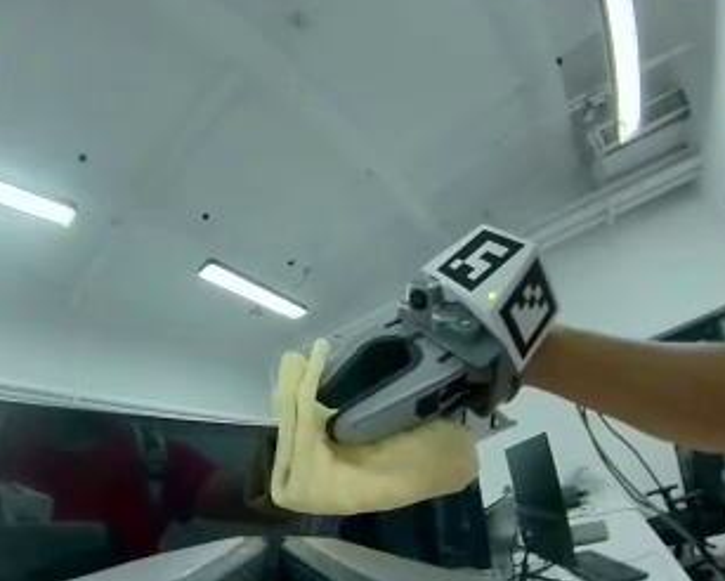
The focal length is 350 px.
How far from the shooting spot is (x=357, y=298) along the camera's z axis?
4.419 metres

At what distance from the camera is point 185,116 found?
85.74 inches

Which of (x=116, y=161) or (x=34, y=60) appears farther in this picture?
(x=116, y=161)

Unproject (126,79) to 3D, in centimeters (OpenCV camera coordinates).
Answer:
(-137.5, -141.6, 181.6)

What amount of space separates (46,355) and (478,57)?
4.275m

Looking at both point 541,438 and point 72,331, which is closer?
point 541,438

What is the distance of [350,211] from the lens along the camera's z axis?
3.356 metres

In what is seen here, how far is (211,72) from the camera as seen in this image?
6.616ft

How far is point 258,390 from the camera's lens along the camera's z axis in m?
4.249

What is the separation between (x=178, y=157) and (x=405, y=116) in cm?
170.8

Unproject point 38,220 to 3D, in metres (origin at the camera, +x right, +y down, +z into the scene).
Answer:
(-2.567, -0.706, 2.174)

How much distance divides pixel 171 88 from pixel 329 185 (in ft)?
4.802

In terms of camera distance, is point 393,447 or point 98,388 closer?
point 393,447

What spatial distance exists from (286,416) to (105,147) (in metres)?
2.790

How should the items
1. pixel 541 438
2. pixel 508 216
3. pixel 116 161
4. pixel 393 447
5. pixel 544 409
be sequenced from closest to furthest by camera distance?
pixel 393 447 < pixel 541 438 < pixel 116 161 < pixel 544 409 < pixel 508 216

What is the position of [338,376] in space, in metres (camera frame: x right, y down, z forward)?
(-0.017, 0.065, 0.266)

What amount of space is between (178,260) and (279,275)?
109.4cm

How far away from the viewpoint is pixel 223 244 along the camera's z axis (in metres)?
3.196

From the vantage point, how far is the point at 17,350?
2.141 metres

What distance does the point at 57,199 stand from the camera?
1656mm

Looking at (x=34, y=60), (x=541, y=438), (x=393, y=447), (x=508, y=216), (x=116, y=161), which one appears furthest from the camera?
(x=508, y=216)

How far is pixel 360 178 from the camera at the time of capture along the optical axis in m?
3.086

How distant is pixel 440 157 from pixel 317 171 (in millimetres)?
1047
